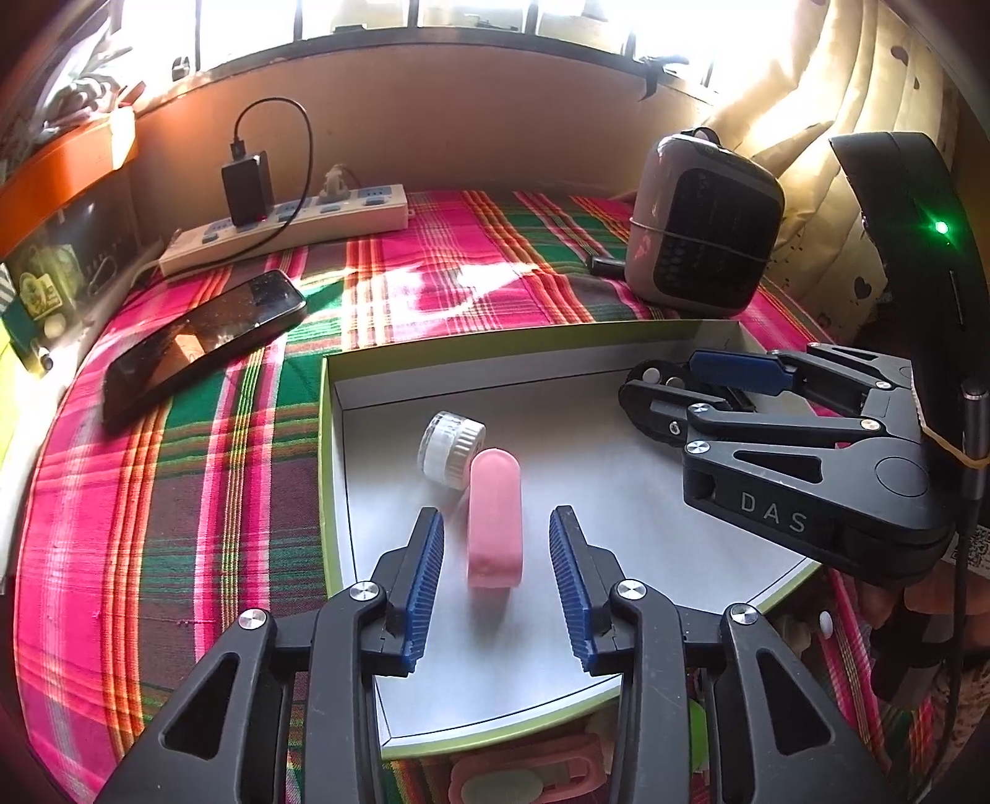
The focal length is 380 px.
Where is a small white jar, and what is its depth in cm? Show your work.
Pixel: (450, 451)
Endpoints: (437, 483), (461, 415)
Apparent size = sqrt((461 - 437)^2 + (483 - 415)^2) = 72 px
Real size ≈ 2.7 cm
Depth = focal length * real size / apparent size = 380 * 2.7 / 72 = 14.2 cm
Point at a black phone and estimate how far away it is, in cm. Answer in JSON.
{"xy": [198, 346], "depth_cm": 17.9}
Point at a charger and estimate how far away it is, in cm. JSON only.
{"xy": [247, 190], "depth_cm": 24.1}
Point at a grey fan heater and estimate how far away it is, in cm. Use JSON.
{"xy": [700, 222], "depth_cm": 20.2}
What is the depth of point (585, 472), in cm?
16.3
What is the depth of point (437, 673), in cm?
10.6
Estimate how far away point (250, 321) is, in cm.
19.5
